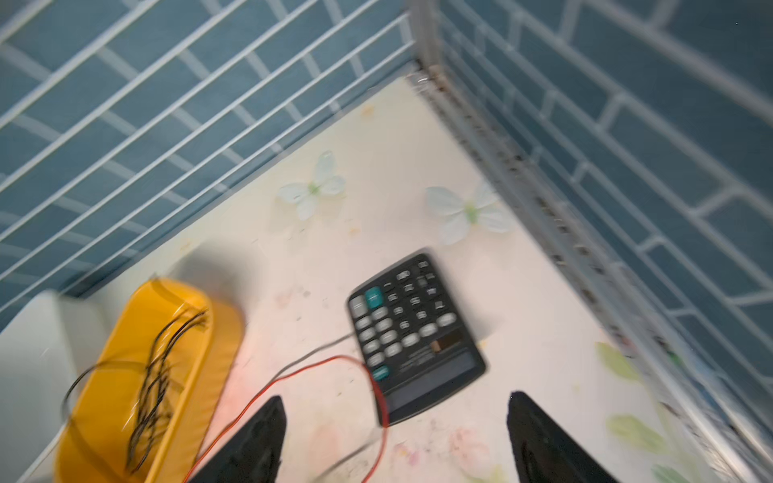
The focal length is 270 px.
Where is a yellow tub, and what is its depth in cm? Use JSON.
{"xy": [95, 441], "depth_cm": 35.0}
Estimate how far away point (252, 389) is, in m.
0.353
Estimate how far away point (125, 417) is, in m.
0.381
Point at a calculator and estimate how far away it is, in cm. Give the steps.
Pixel: (422, 358)
Edge pixels: (379, 274), (441, 401)
Span in the image = √((441 − 379)² + (401 − 274)²) = 141 px
Real span ≈ 14.6 cm
Depth = focal length × real span / span in the image = 270 × 14.6 / 141 = 28.0 cm
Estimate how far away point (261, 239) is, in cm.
42.5
